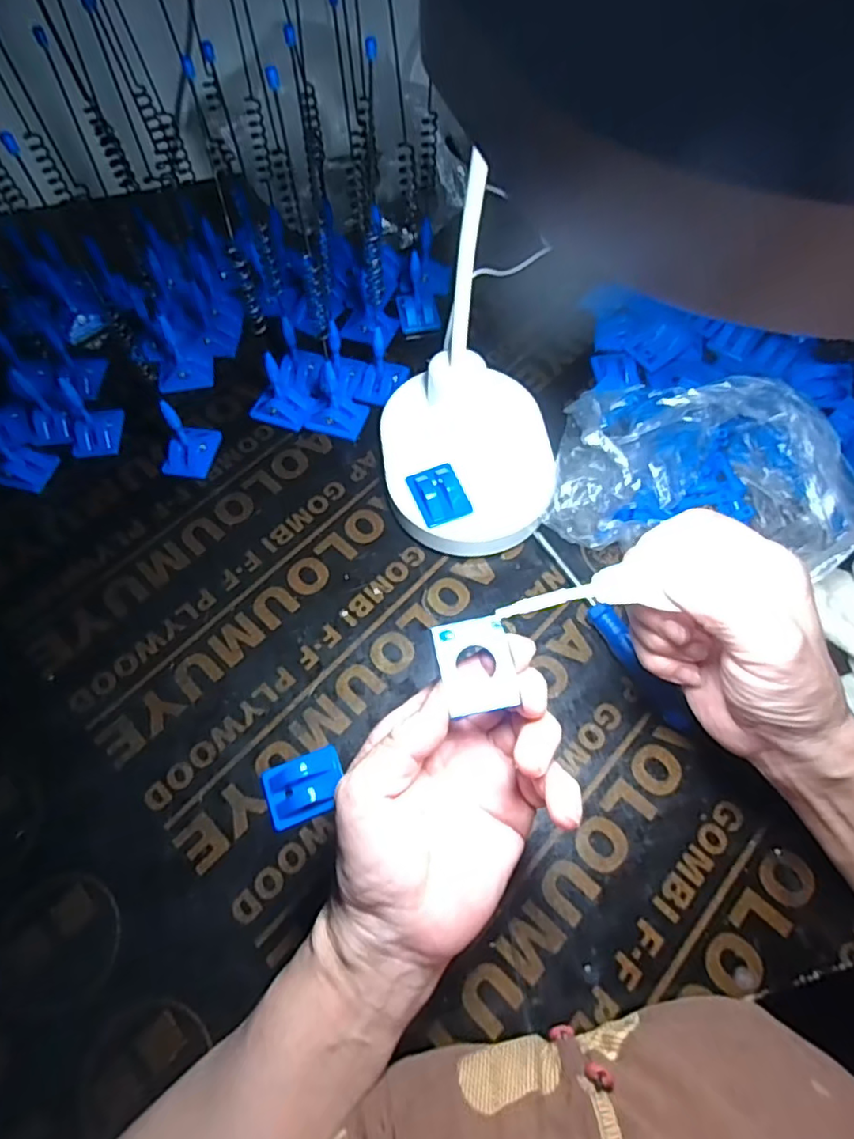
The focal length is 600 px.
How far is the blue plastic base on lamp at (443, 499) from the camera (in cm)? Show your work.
Edge pixels: (427, 469), (452, 522)
True span ≈ 4.0 cm
Span in pixels = √((452 − 427)² + (522 − 469)²) = 59 px
Distance from the camera = focal length × true span / span in pixels = 600 × 4.0 / 59 = 40.7 cm
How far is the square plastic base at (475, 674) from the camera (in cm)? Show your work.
Edge pixels: (468, 619), (486, 714)
True span ≈ 4.2 cm
Span in pixels = √((486 − 468)² + (714 − 619)²) = 97 px
Distance from the camera = focal length × true span / span in pixels = 600 × 4.2 / 97 = 26.0 cm
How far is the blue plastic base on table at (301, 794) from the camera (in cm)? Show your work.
Edge pixels: (266, 802), (343, 772)
True span ≈ 4.8 cm
Span in pixels = √((343 − 266)² + (802 − 772)²) = 83 px
Distance from the camera = focal length × true span / span in pixels = 600 × 4.8 / 83 = 34.7 cm
